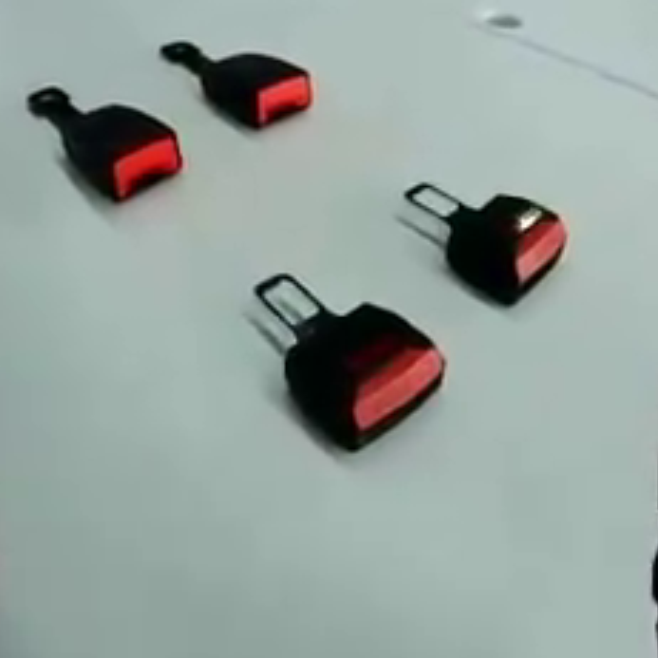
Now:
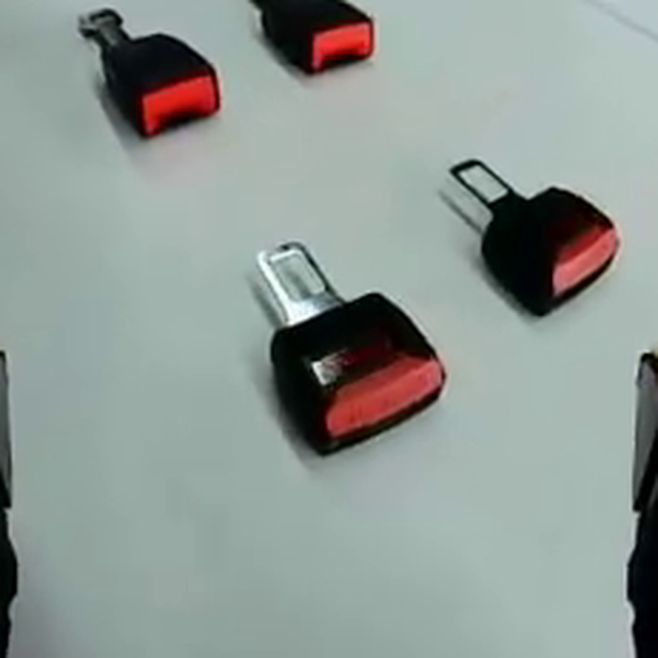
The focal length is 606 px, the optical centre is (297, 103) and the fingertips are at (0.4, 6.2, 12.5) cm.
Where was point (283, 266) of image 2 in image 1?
[276, 296]
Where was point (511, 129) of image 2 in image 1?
[450, 152]
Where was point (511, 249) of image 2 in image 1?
[473, 253]
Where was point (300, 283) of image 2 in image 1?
[295, 309]
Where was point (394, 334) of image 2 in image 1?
[397, 333]
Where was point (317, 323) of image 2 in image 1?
[321, 337]
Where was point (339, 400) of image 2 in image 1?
[361, 397]
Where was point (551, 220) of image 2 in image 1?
[504, 223]
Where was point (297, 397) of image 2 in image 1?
[316, 404]
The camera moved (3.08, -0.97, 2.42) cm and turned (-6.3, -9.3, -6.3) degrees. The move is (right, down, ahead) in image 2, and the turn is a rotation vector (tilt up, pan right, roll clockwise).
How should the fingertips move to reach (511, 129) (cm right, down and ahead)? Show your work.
Match in image 1: (450, 152)
Lens distortion: too large to triangulate
Depth by eye ≈ 33.9 cm
Right of the camera ≈ 12.5 cm
Down from the camera ≈ 1.5 cm
From the fingertips = (right, down, depth) − fingertips = (12.5, 1.5, 33.9) − (0.4, 6.2, 12.5) = (12.1, -4.7, 21.4) cm
Would the fingertips close on that exact spot? no
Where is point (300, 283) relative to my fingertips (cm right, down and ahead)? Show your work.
Match in image 1: (295, 309)
Lens distortion: small
Corrected for the turn = (295, 309) rotated by (6.3, 9.3, 6.3) degrees = (374, 243)
Shift in x = 374 − 300 = 74 px
Pixels from centre = 374 − 297 = 77 px
Depth = (focal length × move right − pixels from centre × move ahead) ÷ shift = (606 × 3.08 − 77 × 2.42) ÷ 74 = (1866.48 − 186.34) ÷ 74 = 1680.14 ÷ 74 = 22.7 cm
Right of the camera ≈ 0.1 cm
Down from the camera ≈ 7.0 cm
From the fingertips = (right, down, depth) − fingertips = (0.1, 7.0, 22.7) − (0.4, 6.2, 12.5) = (-0.3, 0.8, 10.2) cm
Would the fingertips close on that exact spot? no
